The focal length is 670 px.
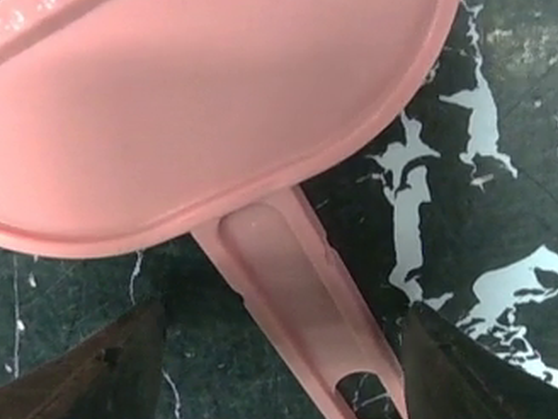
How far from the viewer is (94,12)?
11.3 cm

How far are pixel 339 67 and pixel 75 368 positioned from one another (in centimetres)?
6.6

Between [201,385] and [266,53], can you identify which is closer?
[266,53]

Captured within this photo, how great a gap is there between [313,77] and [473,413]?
6.1 centimetres

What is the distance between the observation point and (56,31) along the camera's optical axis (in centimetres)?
11.5

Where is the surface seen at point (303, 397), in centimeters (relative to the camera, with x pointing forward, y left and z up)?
(16.5, -0.6, -4.7)

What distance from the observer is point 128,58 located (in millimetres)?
118

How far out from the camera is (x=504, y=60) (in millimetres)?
120

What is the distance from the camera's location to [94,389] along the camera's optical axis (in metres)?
0.10

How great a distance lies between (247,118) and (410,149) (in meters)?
0.03

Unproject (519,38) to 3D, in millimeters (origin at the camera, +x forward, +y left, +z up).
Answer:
(118, -43, 30)

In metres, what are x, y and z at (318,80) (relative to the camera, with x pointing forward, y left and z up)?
(0.118, -0.007, 0.022)

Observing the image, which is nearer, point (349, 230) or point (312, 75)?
point (312, 75)

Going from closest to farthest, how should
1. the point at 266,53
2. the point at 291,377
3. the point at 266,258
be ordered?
the point at 266,53
the point at 266,258
the point at 291,377

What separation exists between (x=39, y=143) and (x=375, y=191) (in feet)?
0.22

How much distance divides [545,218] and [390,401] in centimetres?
6.0

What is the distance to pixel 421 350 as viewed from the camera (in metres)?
0.12

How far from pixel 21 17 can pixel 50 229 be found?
0.146 feet

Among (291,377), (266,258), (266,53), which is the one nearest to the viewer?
(266,53)

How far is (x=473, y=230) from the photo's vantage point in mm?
138

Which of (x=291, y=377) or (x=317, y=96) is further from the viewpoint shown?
(x=291, y=377)

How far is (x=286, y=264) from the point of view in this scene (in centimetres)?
13.9

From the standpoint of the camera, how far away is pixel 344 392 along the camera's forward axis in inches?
6.42
